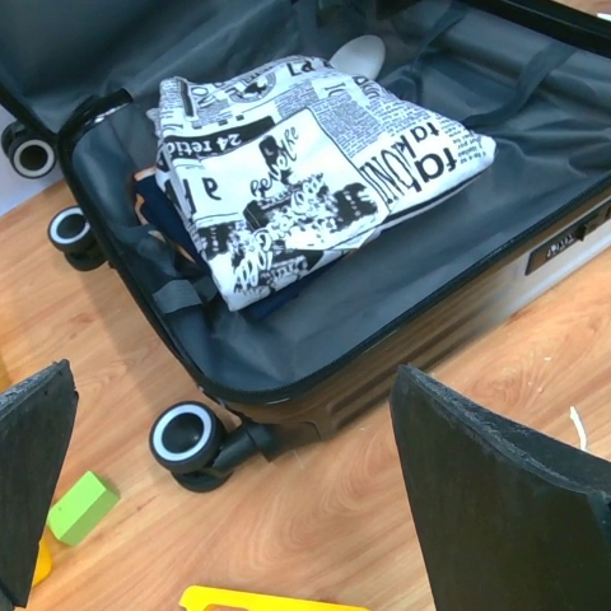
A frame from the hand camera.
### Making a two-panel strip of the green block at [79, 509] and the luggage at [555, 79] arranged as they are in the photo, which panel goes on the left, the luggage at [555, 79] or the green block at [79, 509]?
The green block.

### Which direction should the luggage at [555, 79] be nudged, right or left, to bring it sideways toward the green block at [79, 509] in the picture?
Left.

